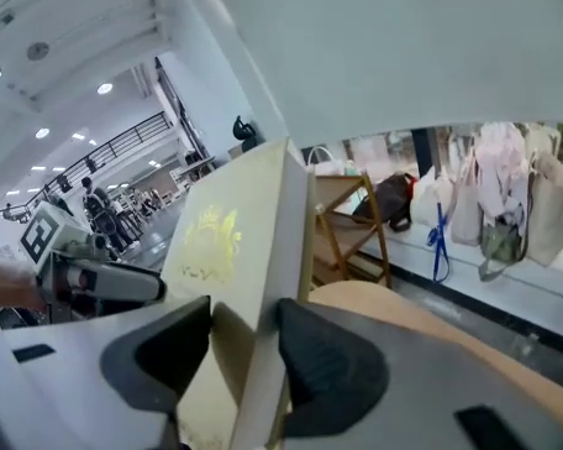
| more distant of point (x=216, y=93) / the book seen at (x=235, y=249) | point (x=216, y=93) |
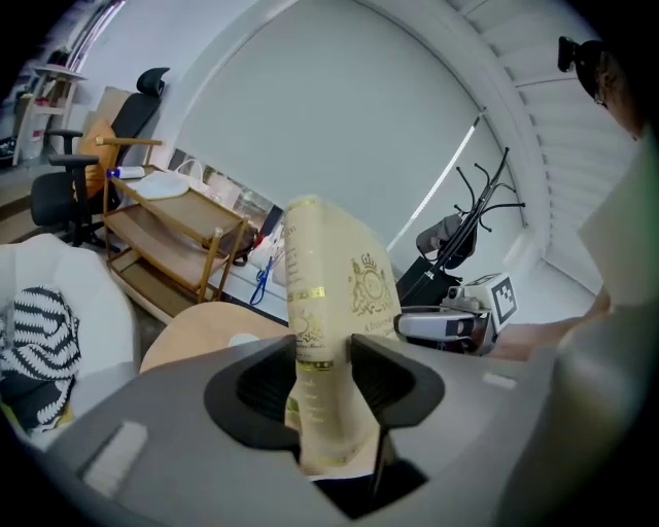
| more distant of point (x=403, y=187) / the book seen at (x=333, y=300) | point (x=403, y=187) |
